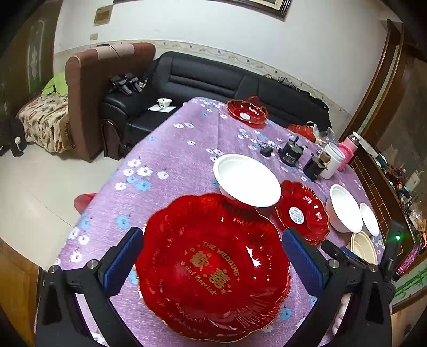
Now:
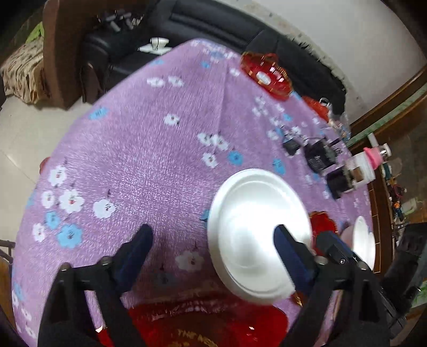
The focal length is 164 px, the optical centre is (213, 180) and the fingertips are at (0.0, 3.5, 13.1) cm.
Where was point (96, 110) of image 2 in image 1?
[150, 138]
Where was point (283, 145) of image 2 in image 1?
[260, 152]
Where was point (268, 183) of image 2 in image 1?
[243, 160]
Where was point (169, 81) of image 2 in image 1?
[186, 125]
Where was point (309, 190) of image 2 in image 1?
[285, 174]
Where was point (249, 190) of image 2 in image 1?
[234, 164]
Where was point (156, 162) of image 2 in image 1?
[187, 158]
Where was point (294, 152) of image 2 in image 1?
[270, 155]
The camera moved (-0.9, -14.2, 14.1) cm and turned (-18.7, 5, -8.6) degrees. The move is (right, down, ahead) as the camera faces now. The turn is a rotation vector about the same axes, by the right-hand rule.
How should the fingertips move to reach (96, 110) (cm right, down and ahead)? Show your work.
Same point in image 1: (150, 138)
Lens distortion: too large to triangulate
Depth by eye ≈ 14.8 cm
Right of the camera ≈ -14.1 cm
Down from the camera ≈ -8.4 cm
From the fingertips = (right, down, depth) - fingertips = (-14.1, -8.4, 14.8) - (0.0, 3.5, 13.1) = (-14.1, -11.9, 1.7) cm
If I closed now, would that point be between the fingertips? no
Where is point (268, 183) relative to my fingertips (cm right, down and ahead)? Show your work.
Same point in image 1: (243, 160)
Lens distortion: small
Without the rotation = (243, 160) rotated by (18.7, -5, 8.6) degrees = (238, 106)
Disparity in y = 106 - 183 = -77 px
Pixels from centre = 106 - 180 = -74 px
Depth = (focal length * move down - pixels from centre * move ahead) / disparity = (164 * (-14.2) - (-74) * 14.1) / (-77) = (-2328.8 - (-1043.4)) / (-77) = -1285.4 / (-77) = 16.7 cm
Right of the camera ≈ 5.9 cm
Down from the camera ≈ 0.4 cm
From the fingertips = (right, down, depth) - fingertips = (5.9, 0.4, 16.7) - (0.0, 3.5, 13.1) = (5.9, -3.1, 3.6) cm
If I closed now, would that point be between the fingertips? no
